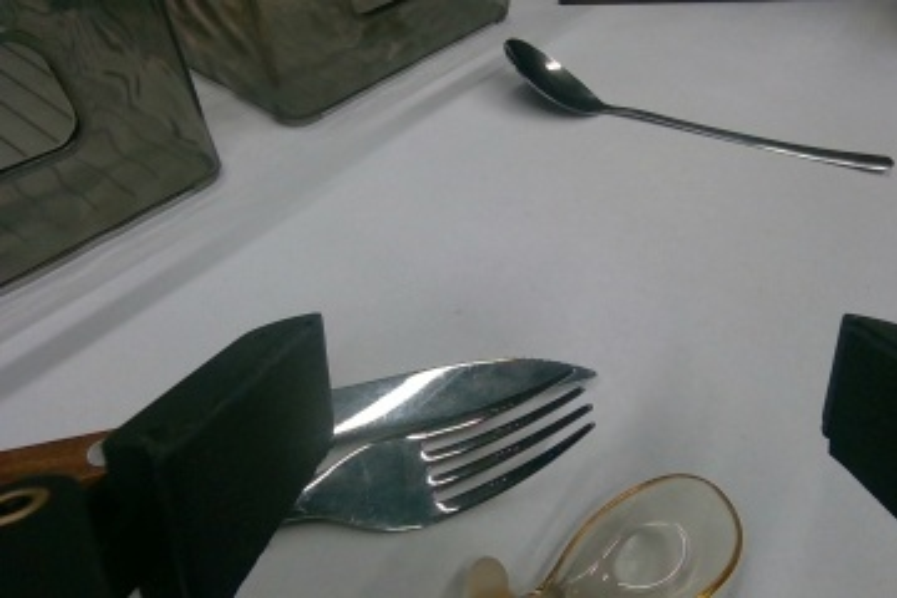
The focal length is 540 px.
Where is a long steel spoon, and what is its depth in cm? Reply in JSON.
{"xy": [541, 68], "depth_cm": 23.3}
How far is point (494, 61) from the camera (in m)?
0.265
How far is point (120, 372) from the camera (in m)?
0.139
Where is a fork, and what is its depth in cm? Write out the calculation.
Pixel: (389, 489)
Edge pixels: (430, 430), (453, 514)
Apparent size = √((453 − 430)² + (514 − 430)²) = 87 px
True size ≈ 2.1 cm
Distance = focal length × true size ÷ apparent size = 540 × 2.1 ÷ 87 = 13.0 cm
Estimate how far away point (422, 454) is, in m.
0.133
